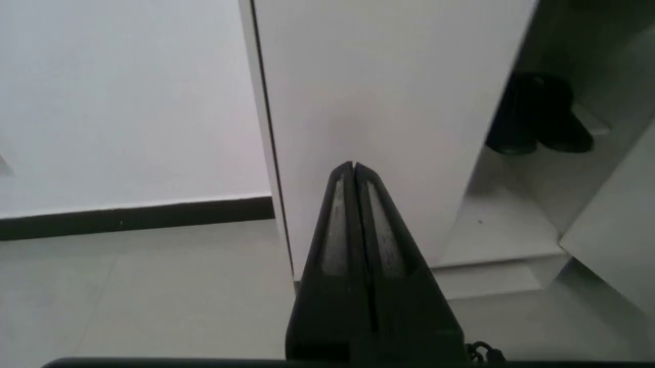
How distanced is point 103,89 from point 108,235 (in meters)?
0.328

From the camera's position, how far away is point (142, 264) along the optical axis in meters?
0.633

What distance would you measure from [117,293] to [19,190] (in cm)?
26.0

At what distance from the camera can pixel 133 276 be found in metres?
0.615

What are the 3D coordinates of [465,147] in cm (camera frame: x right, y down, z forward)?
(13.6, -3.9, 32.9)

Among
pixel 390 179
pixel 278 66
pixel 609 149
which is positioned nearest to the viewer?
pixel 278 66

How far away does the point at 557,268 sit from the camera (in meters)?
0.533

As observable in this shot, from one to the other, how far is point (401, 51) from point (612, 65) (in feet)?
1.121

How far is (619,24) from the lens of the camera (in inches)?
15.79

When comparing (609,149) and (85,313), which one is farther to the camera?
(85,313)

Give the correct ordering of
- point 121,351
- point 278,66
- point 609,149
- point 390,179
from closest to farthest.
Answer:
1. point 278,66
2. point 390,179
3. point 609,149
4. point 121,351

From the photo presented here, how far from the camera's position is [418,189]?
35.9 cm

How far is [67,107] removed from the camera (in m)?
0.509

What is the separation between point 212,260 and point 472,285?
1.540 feet

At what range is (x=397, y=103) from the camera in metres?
0.283

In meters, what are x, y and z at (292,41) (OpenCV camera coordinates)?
(-0.024, -0.103, 0.236)

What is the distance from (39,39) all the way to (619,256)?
810mm

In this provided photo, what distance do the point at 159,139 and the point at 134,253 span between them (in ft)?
0.802

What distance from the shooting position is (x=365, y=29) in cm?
23.7

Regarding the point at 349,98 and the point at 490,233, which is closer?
the point at 349,98

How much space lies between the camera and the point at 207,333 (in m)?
0.541

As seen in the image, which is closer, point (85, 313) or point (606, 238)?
point (606, 238)

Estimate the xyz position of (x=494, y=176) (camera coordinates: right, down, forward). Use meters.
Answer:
(0.305, -0.021, 0.604)
